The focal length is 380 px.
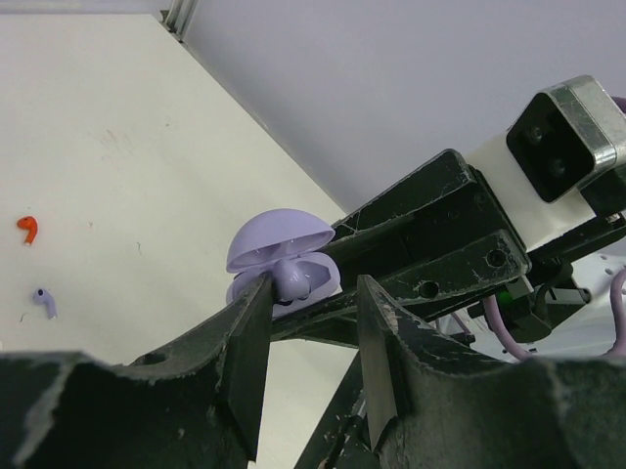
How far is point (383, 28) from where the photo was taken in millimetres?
630

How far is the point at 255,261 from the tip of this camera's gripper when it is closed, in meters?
0.024

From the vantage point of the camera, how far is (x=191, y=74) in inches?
27.79

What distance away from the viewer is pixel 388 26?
625mm

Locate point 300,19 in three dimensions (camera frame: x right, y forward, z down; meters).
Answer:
(-0.033, 0.684, -0.388)

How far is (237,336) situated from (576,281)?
30.6 cm

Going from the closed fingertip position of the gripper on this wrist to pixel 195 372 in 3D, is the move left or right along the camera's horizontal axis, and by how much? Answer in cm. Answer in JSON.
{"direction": "left", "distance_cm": 1.8}

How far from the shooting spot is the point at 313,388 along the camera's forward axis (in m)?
0.493

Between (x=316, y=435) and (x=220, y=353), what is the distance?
44.4cm

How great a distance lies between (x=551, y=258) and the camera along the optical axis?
0.250 m

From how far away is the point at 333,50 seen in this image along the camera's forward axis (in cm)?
68.4

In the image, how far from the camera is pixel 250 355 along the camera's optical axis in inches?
3.82

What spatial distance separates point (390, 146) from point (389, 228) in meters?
0.555

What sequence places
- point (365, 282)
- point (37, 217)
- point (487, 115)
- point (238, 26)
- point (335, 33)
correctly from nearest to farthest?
point (365, 282) → point (37, 217) → point (487, 115) → point (335, 33) → point (238, 26)

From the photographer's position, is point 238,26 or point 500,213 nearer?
point 500,213

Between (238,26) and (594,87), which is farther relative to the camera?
(238,26)

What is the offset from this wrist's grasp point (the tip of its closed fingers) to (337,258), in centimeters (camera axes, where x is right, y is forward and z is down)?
(1.2, 5.4, -0.6)

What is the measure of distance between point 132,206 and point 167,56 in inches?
14.21

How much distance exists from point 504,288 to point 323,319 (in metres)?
0.092

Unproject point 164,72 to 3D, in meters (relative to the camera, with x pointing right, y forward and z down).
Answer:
(-0.271, 0.666, -0.283)

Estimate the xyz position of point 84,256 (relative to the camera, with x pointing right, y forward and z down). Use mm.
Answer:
(-258, 417, 25)

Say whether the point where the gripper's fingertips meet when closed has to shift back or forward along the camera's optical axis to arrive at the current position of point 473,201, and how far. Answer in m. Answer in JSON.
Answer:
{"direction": "forward", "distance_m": 0.037}

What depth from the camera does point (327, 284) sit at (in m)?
0.160

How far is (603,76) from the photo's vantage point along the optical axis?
530 mm

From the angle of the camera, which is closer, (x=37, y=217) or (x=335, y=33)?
(x=37, y=217)

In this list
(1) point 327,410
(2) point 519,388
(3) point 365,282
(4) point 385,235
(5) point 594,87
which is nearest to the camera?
(2) point 519,388

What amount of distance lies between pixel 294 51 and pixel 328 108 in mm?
123
